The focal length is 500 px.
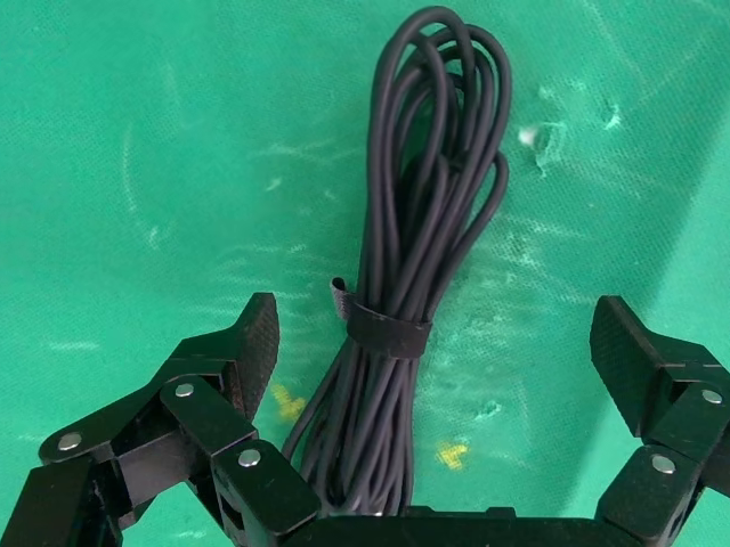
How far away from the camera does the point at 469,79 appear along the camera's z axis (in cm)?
15.3

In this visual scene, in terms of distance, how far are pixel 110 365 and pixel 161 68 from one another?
0.112 m

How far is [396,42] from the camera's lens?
14.8cm

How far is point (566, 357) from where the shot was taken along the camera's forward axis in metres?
0.185

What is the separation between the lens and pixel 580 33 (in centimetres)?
16.2

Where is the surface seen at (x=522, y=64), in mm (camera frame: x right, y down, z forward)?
(54, -72, 166)

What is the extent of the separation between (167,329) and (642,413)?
16.3 cm

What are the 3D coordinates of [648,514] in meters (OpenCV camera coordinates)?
(0.042, 0.036, 0.070)

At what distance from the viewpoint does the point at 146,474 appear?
104 mm

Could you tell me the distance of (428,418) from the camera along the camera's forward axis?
194mm

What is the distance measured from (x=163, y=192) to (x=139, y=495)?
11.1 centimetres

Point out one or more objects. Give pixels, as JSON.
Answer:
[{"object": "data cable", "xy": [426, 228]}]

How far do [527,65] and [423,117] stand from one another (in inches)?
1.62

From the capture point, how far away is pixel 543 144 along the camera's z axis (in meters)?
0.170

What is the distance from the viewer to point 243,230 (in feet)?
0.598
